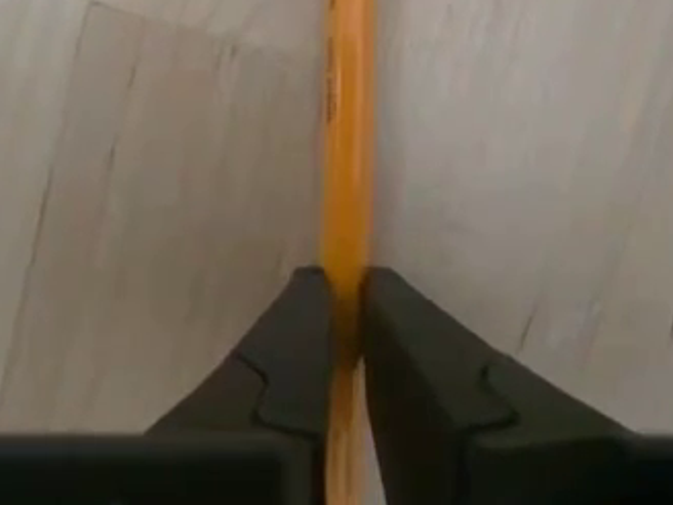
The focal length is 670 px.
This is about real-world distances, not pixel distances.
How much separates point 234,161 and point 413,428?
42 millimetres

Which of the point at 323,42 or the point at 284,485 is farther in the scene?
the point at 323,42

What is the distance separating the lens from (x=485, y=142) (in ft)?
0.31

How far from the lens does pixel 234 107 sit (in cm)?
9.0

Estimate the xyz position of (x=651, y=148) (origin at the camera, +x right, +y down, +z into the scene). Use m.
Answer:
(0.044, -0.015, 0.096)

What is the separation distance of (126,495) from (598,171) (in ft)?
0.27

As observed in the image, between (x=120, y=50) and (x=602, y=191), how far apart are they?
7.0cm

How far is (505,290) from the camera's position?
0.10 meters

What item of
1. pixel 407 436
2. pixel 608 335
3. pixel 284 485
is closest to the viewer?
pixel 284 485

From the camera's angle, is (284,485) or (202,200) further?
(202,200)

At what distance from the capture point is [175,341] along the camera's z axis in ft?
0.32

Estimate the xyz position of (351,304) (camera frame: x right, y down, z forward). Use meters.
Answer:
(0.002, 0.007, 0.098)

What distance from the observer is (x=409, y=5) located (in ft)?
0.29

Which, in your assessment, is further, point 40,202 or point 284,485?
point 40,202

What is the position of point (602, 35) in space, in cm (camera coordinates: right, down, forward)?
(3.6, -2.9, 9.2)

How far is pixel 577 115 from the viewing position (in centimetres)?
9.4

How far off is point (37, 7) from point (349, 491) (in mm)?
87

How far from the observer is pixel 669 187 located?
3.84 inches

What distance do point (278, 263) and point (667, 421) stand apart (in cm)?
6.3

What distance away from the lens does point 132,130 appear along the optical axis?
0.295ft

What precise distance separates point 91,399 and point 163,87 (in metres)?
0.05

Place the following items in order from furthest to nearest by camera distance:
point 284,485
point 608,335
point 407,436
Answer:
point 608,335, point 407,436, point 284,485

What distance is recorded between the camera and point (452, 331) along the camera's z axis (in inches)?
3.29
